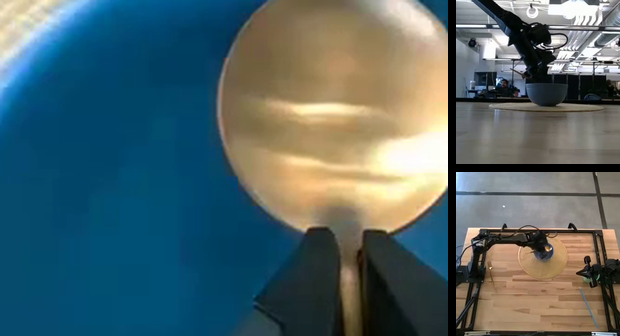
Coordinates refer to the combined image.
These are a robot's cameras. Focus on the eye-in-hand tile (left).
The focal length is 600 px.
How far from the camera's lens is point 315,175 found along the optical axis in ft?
0.38

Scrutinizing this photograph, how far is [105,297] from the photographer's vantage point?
141 millimetres

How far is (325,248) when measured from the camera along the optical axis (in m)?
0.10

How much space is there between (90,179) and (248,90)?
0.05 metres

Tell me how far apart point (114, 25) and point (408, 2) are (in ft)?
0.20

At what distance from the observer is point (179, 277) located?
5.77 inches

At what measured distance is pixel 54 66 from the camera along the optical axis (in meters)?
0.13

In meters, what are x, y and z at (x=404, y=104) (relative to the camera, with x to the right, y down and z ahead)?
(0.036, -0.013, 0.117)

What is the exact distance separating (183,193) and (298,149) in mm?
41

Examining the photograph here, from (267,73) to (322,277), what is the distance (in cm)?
5.0

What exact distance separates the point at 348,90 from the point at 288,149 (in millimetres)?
17

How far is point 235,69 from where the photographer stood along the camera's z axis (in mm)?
120

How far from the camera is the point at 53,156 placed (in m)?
0.14

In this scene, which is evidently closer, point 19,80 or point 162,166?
point 19,80

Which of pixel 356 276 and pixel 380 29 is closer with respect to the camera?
pixel 356 276

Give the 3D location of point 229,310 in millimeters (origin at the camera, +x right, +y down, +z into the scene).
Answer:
(2, 34, 145)

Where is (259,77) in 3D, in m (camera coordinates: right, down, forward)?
(0.007, -0.018, 0.120)

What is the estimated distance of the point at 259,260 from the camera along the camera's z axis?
14.5cm

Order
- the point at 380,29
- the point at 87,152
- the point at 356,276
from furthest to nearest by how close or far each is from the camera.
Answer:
the point at 87,152 → the point at 380,29 → the point at 356,276

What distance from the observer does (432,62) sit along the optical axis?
0.12 m

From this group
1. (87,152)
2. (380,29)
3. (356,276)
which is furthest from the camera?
(87,152)

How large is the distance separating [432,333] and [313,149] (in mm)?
55
